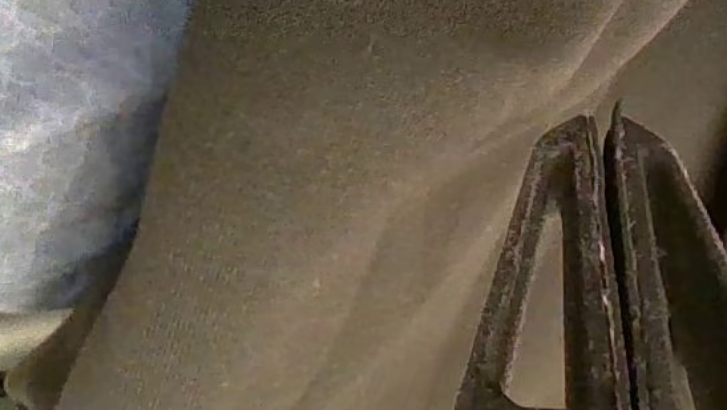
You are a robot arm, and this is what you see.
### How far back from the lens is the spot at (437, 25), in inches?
Somewhere near 5.4 inches.

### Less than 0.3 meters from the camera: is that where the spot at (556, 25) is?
Yes

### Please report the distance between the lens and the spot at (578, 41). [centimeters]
Its depth is about 13.8 centimeters.

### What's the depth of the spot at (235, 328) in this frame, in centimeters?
The spot at (235, 328) sits about 17.1 centimeters away.

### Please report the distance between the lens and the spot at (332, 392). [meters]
Depth: 0.198 meters.

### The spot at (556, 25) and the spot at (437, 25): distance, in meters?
Around 0.019 meters.

